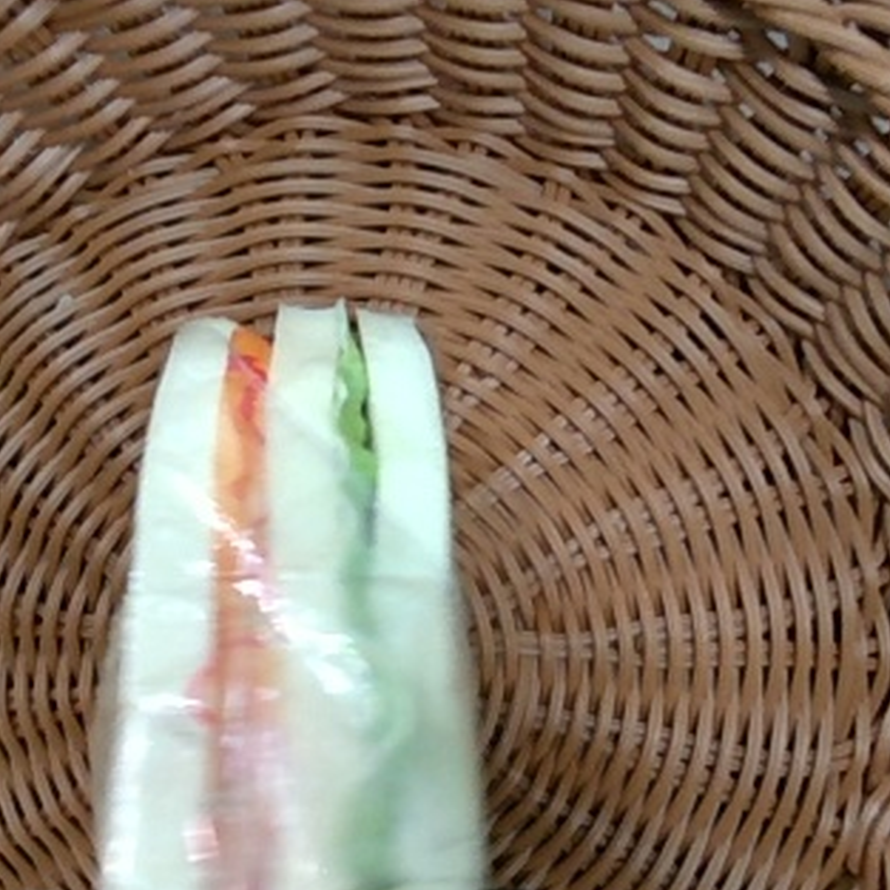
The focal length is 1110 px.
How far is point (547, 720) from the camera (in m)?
0.22
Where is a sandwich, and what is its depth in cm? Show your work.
Pixel: (291, 774)
Opposite edges: (107, 748), (477, 755)
Apparent span = √((477 - 107)² + (755 - 748)²) = 370 px
Real span ≈ 5.2 cm
Depth = focal length · real span / apparent span = 1110 · 5.2 / 370 = 15.6 cm
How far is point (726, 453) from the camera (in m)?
0.22
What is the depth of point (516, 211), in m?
0.22
